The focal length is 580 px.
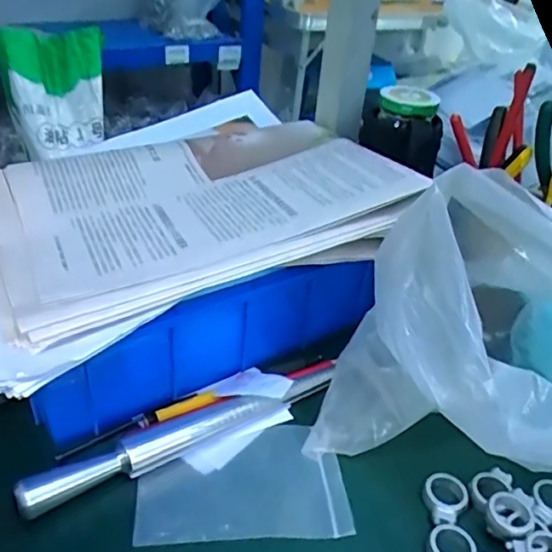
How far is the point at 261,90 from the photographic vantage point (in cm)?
184.1

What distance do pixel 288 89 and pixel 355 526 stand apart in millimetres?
1754

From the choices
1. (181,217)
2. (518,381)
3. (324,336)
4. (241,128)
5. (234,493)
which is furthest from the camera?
(241,128)

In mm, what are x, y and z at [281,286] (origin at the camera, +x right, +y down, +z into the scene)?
(4, 7, 392)

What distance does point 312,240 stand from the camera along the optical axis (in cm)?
36.2

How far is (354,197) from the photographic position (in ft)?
1.241

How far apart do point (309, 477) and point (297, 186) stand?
192 mm

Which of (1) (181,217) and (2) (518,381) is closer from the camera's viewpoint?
(2) (518,381)

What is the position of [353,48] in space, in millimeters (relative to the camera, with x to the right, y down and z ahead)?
(60, -179, 456)

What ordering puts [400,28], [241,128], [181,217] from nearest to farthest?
[181,217] → [241,128] → [400,28]

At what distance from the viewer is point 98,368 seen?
38.4 cm

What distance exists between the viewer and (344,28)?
445mm

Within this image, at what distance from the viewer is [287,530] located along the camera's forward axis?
33.1 cm

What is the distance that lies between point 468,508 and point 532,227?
172 millimetres

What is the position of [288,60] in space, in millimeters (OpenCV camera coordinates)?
(38, -665, 1796)

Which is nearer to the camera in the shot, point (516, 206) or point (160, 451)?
point (516, 206)

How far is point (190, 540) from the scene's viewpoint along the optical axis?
1.050 ft

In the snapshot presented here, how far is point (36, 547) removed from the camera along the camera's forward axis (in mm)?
307

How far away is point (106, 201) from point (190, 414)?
0.545 ft

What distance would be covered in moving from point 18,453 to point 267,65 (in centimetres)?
162.1

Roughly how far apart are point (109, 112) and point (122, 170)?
2016 millimetres

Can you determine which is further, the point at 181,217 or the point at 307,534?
the point at 181,217

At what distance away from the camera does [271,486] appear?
35.5 cm
